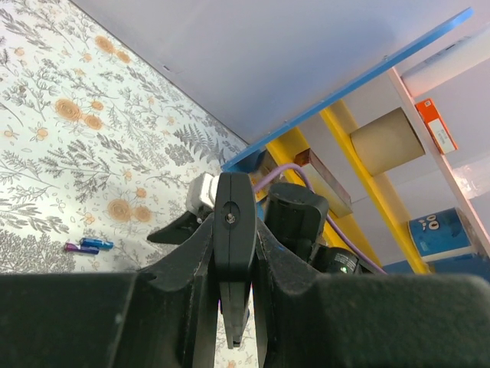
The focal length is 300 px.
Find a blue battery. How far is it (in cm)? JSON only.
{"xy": [87, 241], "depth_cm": 40.9}
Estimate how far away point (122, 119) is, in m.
0.55
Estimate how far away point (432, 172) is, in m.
0.93
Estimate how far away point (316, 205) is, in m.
0.33
